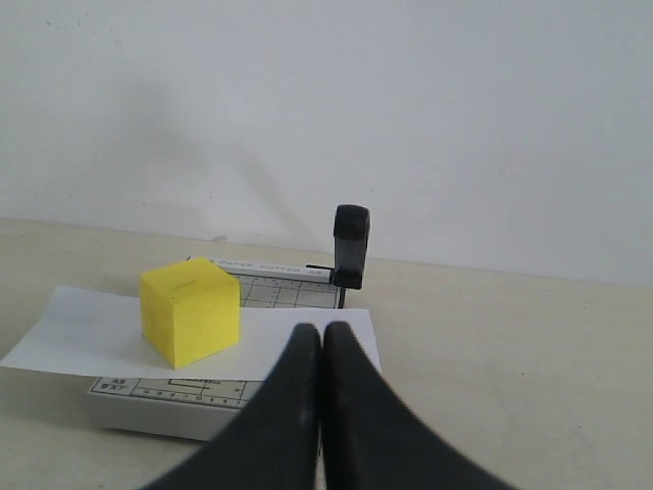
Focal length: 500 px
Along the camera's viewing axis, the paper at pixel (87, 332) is 45 centimeters out.
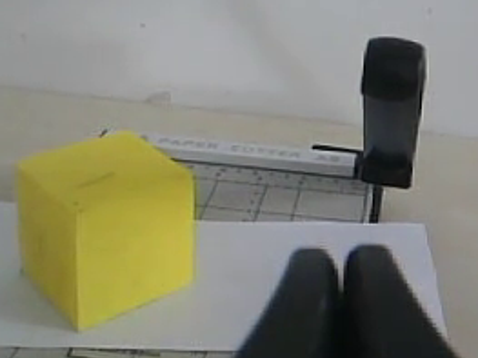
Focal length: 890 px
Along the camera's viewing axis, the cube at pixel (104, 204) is 39 centimeters out.
